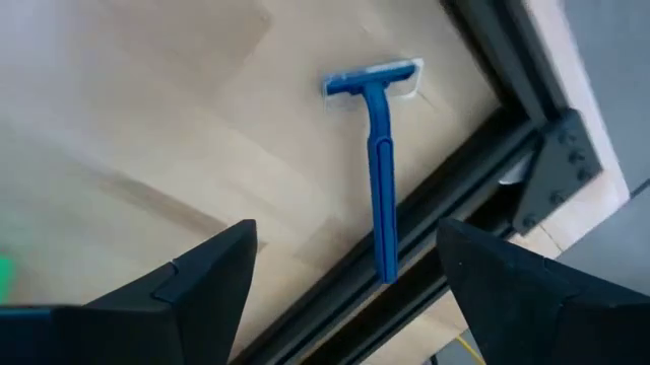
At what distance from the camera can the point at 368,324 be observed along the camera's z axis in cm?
23.1

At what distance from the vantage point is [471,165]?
175 mm

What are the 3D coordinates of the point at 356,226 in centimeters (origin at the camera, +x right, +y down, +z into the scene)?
(1.9, 2.6, 19.4)

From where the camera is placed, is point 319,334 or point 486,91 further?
point 319,334

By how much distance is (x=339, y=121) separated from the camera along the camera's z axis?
15.5cm

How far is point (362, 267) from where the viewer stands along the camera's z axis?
0.646ft

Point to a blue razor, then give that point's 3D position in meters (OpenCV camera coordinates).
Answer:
(378, 152), at (0.023, -0.013, 0.140)

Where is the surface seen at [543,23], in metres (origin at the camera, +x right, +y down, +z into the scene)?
(0.106, -0.077, 0.158)

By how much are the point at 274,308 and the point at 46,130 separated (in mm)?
153

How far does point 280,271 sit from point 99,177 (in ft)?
0.346

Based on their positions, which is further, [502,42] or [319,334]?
[319,334]

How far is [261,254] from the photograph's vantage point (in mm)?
184

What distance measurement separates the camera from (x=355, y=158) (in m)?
0.169

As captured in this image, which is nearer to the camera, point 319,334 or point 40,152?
point 40,152

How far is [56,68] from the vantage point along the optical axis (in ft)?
0.369

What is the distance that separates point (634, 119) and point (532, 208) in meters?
0.106

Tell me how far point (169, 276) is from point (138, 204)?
0.312 ft

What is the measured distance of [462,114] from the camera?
17.3cm
